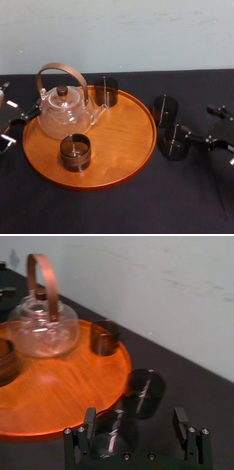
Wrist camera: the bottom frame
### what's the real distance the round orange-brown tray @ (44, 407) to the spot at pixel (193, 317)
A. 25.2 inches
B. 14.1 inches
B.

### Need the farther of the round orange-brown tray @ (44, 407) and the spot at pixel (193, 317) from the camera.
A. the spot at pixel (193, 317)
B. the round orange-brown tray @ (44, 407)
A.

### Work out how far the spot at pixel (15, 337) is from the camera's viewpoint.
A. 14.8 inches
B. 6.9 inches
A.

